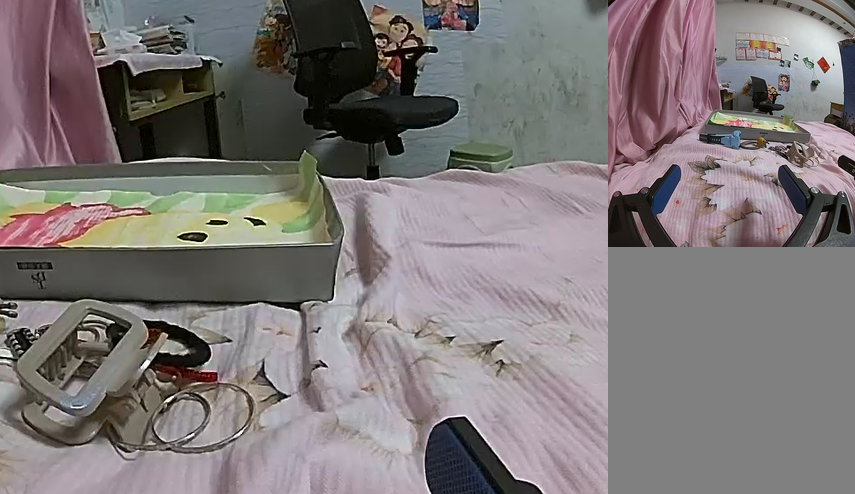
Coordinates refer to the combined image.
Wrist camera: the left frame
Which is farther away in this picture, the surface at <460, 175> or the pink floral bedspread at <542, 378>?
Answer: The surface at <460, 175>
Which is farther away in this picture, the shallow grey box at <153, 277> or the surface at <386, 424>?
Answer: The shallow grey box at <153, 277>
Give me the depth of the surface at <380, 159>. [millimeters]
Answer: About 2231 mm
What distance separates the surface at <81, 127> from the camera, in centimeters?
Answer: About 108.8 cm
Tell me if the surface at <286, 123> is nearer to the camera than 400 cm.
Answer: Yes
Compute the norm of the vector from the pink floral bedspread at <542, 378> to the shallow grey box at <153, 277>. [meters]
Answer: About 0.213 m
